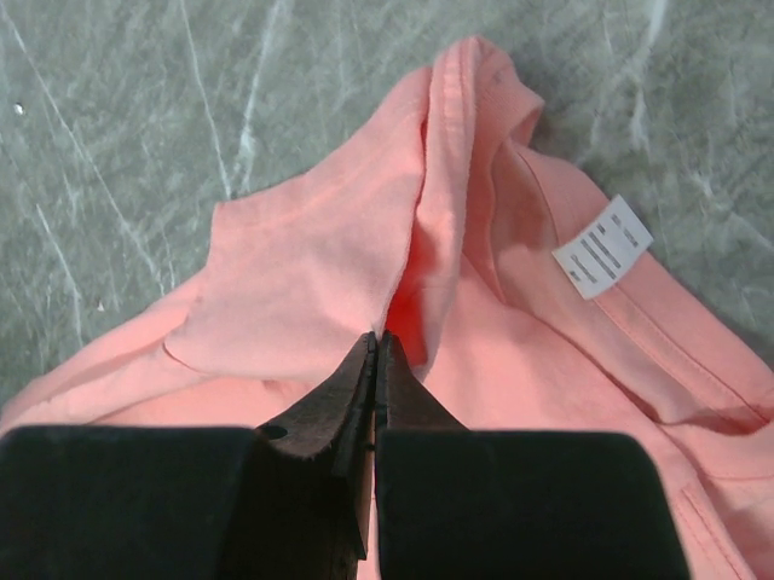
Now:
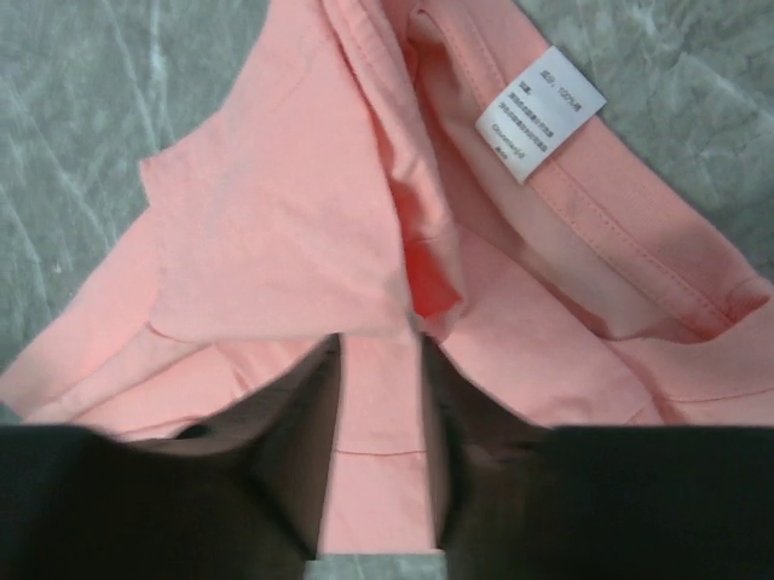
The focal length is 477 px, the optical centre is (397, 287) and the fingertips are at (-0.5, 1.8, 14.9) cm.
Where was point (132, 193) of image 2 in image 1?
[199, 250]
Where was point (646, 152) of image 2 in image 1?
[699, 283]
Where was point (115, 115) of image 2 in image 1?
[192, 179]
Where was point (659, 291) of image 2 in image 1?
[702, 389]
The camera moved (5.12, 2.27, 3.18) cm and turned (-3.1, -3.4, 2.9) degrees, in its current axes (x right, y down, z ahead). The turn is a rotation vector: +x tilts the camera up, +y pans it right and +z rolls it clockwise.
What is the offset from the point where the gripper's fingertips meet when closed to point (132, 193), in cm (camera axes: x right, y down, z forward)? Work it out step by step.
In image 1: (199, 250)
Lens distortion: small
Without the rotation = (199, 250) rotated by (3.1, 3.4, -2.9) degrees = (228, 234)
Shift in x = 228 - 132 = 96 px
Pixels from centre = 228 - 397 = -169 px
Depth = (focal length * move right - pixels from centre * move ahead) / shift = (477 * 5.12 - (-169) * 3.18) / 96 = (2442.24 - (-537.42)) / 96 = 2979.66 / 96 = 31.0 cm
Right of the camera: about -17.4 cm
Down from the camera: about -6.1 cm
Offset = (right, down, depth) - fingertips = (-17.4, -6.1, 31.0) - (-0.5, 1.8, 14.9) = (-16.9, -7.9, 16.1) cm
Would closing now pinch that exact spot? no
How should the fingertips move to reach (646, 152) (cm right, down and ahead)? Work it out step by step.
In image 1: (699, 283)
Lens distortion: small
Without the rotation = (699, 283) rotated by (3.1, 3.4, -2.9) degrees = (740, 240)
Shift in x = 740 - 646 = 94 px
Pixels from centre = 740 - 397 = 343 px
Depth = (focal length * move right - pixels from centre * move ahead) / shift = (477 * 5.12 - 343 * 3.18) / 94 = (2442.24 - 1090.74) / 94 = 1351.5 / 94 = 14.4 cm
Right of the camera = (x - centre x) * depth / focal length = (646 - 397) * 14.4 / 477 = 7.5 cm
Down from the camera = (y - centre y) * depth / focal length = (152 - 287) * 14.4 / 477 = -4.1 cm
Offset = (right, down, depth) - fingertips = (7.5, -4.1, 14.4) - (-0.5, 1.8, 14.9) = (8.0, -5.9, -0.5) cm
Would closing now pinch that exact spot? no
